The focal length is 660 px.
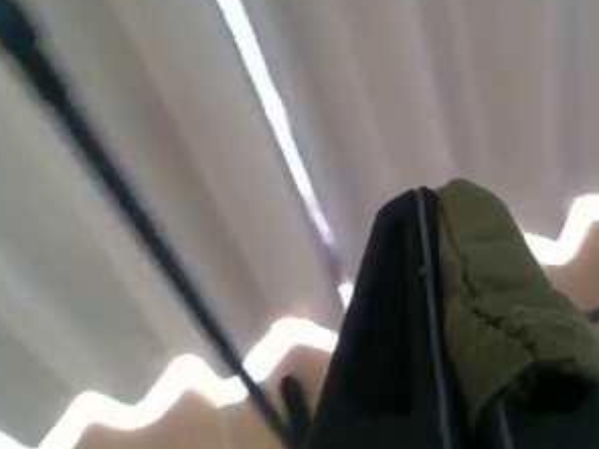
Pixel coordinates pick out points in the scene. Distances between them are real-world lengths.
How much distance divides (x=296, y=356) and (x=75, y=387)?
0.37m

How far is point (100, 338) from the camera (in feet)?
3.53

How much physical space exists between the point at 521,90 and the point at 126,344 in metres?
0.73

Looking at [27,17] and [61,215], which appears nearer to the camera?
[27,17]

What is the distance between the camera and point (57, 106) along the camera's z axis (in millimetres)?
494

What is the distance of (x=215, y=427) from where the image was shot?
3.654 feet

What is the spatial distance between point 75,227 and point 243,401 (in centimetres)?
41.5

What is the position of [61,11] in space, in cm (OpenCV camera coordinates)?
(-24.6, -22.4, 73.4)

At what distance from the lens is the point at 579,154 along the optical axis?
1.03 metres

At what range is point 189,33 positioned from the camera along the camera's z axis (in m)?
0.78

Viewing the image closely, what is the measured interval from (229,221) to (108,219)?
0.17m

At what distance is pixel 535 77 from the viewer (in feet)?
2.94

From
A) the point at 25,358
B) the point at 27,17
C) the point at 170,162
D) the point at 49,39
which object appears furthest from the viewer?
the point at 25,358

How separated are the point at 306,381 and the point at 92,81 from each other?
0.59 meters

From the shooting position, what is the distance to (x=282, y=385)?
109.7cm

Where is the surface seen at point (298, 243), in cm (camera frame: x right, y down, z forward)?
(0.2, 3.0, 101.0)

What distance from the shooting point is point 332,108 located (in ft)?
2.87

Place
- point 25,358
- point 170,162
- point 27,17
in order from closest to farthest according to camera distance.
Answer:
point 27,17 → point 170,162 → point 25,358

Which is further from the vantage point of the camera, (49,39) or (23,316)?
(23,316)

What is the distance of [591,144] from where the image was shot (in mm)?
1021

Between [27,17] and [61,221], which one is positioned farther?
[61,221]

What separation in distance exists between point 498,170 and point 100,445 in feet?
2.64

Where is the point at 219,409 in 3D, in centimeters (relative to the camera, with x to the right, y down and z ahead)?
(-13.2, 31.6, 113.8)
